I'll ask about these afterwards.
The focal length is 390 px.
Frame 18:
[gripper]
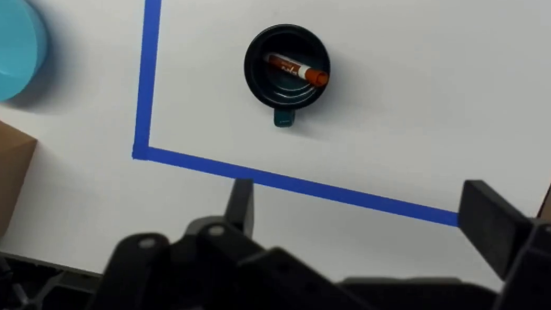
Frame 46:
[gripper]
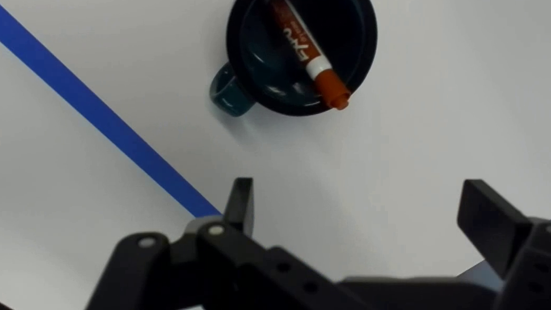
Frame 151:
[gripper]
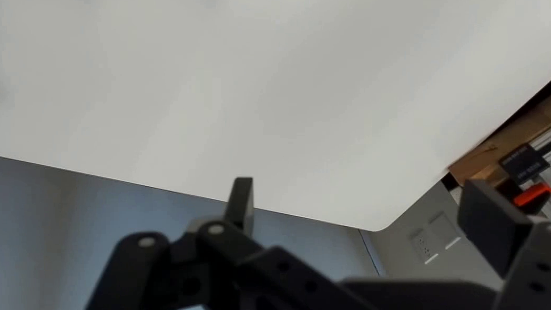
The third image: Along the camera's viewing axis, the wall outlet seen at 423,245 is 122.8 cm out.
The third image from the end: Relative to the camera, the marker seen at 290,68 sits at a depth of 47.5 cm.
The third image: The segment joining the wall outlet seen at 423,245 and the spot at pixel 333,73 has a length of 104.8 cm.
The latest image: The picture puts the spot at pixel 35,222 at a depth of 56.9 cm.
